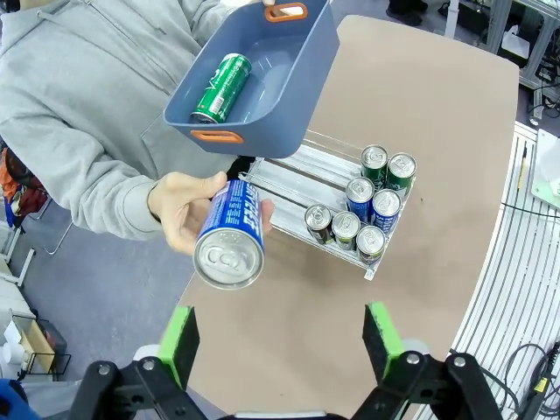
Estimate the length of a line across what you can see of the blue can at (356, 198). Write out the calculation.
Real span ≈ 4.4 cm
Edges: (346, 197), (371, 200)
Apparent span = √((371 − 346)² + (200 − 197)²) = 25 px
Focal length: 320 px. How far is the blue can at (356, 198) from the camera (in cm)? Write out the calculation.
Depth = focal length × real span ÷ apparent span = 320 × 4.4 ÷ 25 = 56.3 cm
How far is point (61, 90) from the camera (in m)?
0.444
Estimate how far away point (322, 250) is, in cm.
67.8
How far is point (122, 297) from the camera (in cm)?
175.7
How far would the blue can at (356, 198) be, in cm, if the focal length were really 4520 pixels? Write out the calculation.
Depth = focal length × real span ÷ apparent span = 4520 × 4.4 ÷ 25 = 795.5 cm
